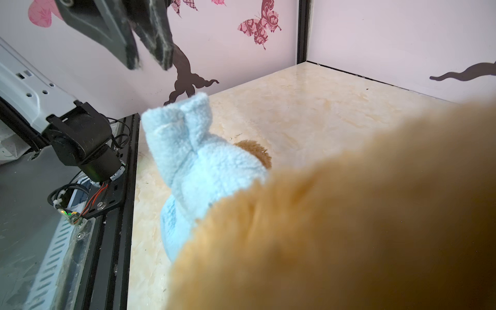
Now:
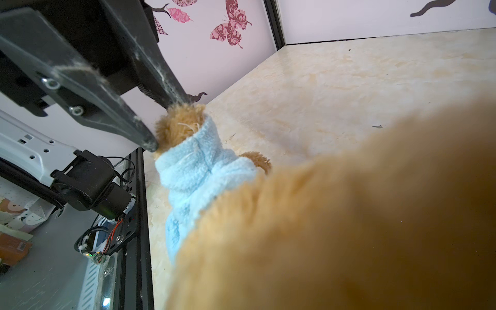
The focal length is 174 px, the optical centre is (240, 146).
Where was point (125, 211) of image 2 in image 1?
[111, 178]
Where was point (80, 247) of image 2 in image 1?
[54, 201]
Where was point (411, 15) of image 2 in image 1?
[430, 78]
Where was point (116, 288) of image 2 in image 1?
[89, 255]
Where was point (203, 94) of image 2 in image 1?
[215, 82]
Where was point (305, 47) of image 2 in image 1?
[326, 70]
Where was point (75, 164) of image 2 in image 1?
[73, 114]
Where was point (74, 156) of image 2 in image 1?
[74, 105]
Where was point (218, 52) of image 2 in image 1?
[241, 45]
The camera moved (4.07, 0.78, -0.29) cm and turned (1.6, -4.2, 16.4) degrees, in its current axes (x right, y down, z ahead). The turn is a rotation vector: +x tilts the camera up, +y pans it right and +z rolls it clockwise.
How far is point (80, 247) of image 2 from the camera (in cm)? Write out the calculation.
Same point in image 1: (54, 201)
Lens distortion: small, but non-square pixels can throw off triangulation
Depth by eye ≈ 35.8 cm
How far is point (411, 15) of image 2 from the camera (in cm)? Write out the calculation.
Same point in image 1: (430, 78)
Lens distortion: small, but non-square pixels can throw off triangulation
Depth by eye ≈ 42.0 cm
